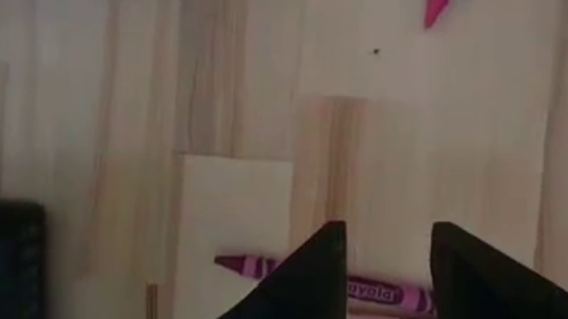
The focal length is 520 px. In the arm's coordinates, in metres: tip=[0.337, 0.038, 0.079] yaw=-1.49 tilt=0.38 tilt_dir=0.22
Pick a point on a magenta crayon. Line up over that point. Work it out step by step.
Magenta crayon: at (380, 295)
Where the gripper would land: (392, 214)
Error right in the picture ≈ -0.004 m
Error up in the picture ≈ -0.030 m
Picture right, in the arm's axes = (cos(yaw), sin(yaw)) = (cos(-1.49), sin(-1.49)) = (0.081, -0.997)
Picture up, in the arm's axes = (-sin(yaw), cos(yaw)) = (0.997, 0.081)
Move = error right × picture right + error up × picture up = -0.004 × (0.081, -0.997) + (-0.030) × (0.997, 0.081) = (-0.030, 0.002) m
Goal = tip + move = (0.337, 0.038) + (-0.030, 0.002) = (0.307, 0.040) m
Distance to move = √((-0.030)² + 0.002²) = 0.030 m
Already lined up (within 0.02 m)? 0.030 ≥ 0.02, so no
